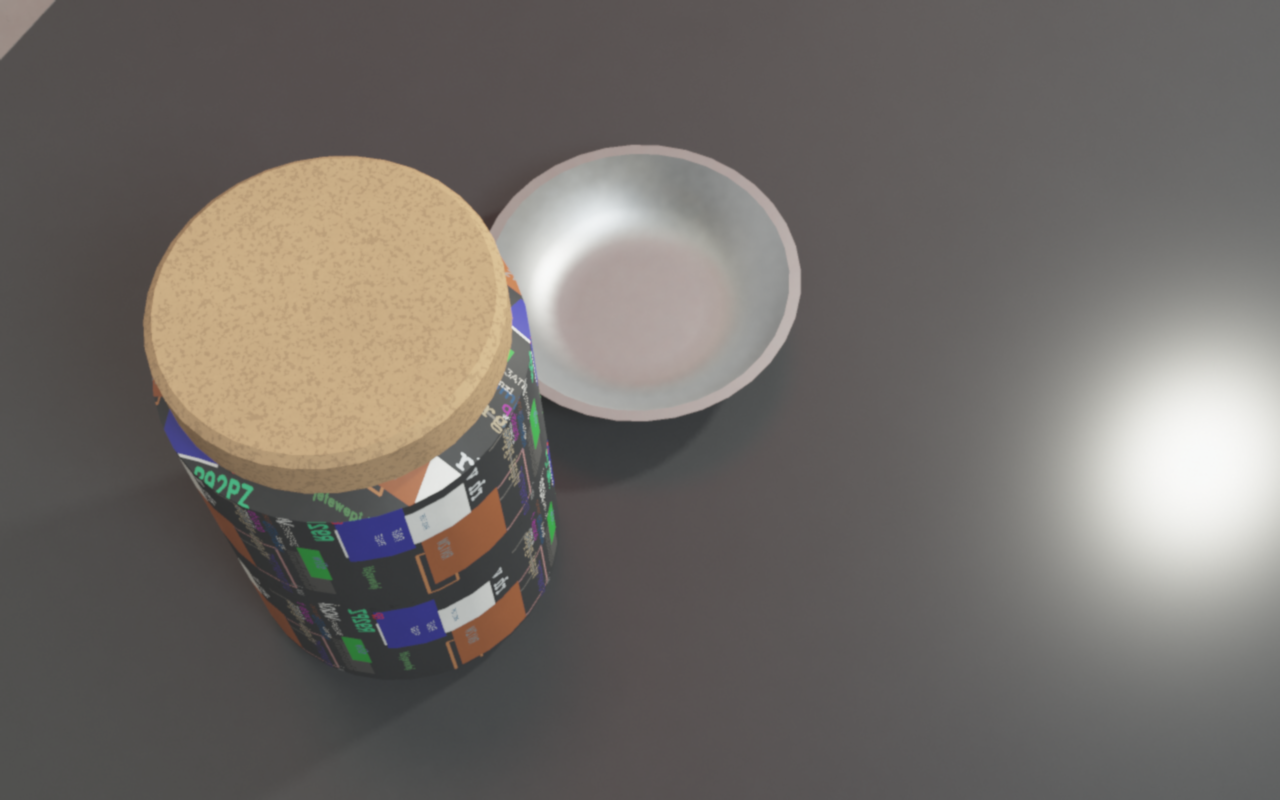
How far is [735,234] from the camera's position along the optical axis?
1.593 feet

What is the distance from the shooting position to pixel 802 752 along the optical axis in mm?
427

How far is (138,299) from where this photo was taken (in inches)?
19.40

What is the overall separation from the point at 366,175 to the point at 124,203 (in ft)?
0.569

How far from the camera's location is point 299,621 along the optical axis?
16.15 inches

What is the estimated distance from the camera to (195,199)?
50.8cm

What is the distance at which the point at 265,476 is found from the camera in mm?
339

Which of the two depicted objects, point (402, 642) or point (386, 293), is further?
point (402, 642)

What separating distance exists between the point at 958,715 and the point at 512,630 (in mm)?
112

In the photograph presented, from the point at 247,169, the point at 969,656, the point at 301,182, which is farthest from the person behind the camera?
the point at 247,169

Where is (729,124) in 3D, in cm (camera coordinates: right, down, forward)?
(2.6, -8.1, 51.6)

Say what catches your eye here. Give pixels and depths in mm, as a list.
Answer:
- jar (360, 411): 336 mm

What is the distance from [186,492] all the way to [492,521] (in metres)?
0.122

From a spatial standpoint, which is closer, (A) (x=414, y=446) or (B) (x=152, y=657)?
(A) (x=414, y=446)

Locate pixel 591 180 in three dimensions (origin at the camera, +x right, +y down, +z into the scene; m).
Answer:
(-0.014, -0.061, 0.489)

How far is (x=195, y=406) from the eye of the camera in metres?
0.338

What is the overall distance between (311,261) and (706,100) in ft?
0.651

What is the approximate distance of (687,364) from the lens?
47.4cm
